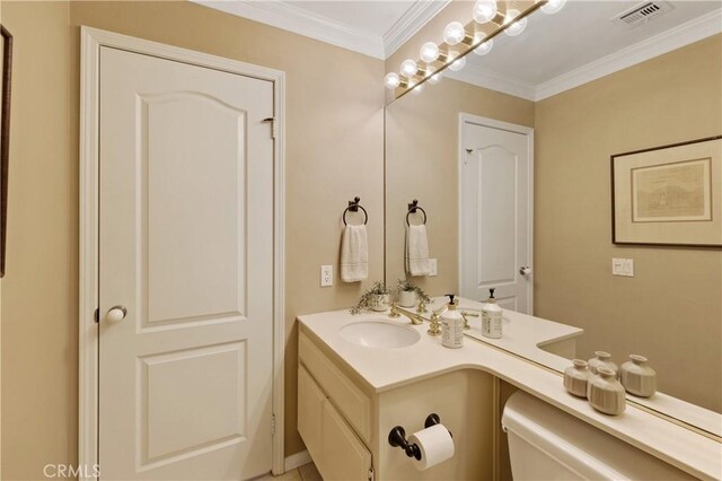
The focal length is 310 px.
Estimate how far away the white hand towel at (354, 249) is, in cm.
181.2
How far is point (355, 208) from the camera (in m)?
1.869
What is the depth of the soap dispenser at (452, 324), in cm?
126.6
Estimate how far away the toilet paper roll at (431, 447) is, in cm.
95.8
